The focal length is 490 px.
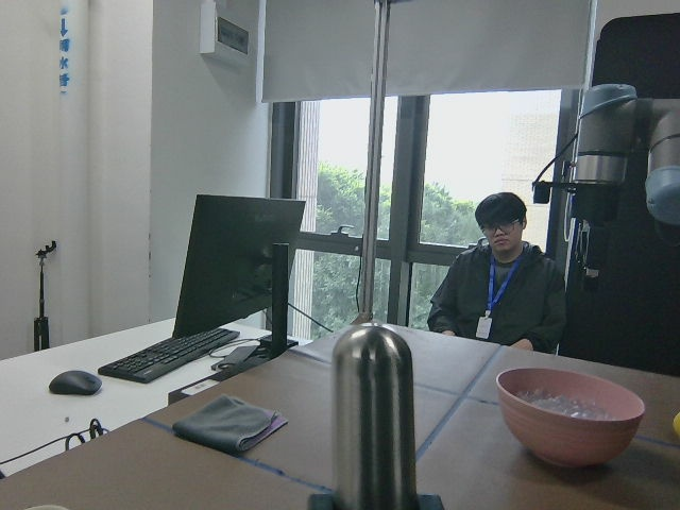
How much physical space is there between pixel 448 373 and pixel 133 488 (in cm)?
66.7

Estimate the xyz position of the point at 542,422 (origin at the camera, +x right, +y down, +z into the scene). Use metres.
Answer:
(0.267, 0.218, 0.654)

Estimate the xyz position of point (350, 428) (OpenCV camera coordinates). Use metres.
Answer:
(0.003, 0.047, 0.137)

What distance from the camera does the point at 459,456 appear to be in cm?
71.0

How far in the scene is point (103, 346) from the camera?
1386mm

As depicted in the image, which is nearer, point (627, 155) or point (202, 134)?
point (627, 155)

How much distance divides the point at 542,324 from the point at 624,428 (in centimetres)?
144.9

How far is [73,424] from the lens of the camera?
937 millimetres

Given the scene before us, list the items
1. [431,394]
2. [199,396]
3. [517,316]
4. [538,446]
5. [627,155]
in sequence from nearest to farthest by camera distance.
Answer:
[538,446] → [627,155] → [199,396] → [431,394] → [517,316]

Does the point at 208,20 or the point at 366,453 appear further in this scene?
the point at 208,20

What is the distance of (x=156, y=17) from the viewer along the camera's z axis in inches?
86.66

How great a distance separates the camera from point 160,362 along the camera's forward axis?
124.2 cm

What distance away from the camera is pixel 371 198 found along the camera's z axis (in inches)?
56.44

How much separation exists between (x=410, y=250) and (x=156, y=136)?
1.44 m

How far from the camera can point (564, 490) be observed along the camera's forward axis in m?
0.64

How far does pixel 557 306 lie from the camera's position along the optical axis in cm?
201.4

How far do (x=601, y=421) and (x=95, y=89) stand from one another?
98.77 inches

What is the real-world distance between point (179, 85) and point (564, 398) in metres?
2.20

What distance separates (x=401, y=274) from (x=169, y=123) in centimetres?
143.9

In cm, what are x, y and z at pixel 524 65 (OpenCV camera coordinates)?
(86.4, -90.6, 232.3)

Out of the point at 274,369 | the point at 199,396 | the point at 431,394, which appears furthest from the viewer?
the point at 274,369

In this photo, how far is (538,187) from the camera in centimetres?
81.6

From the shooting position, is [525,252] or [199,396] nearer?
[199,396]
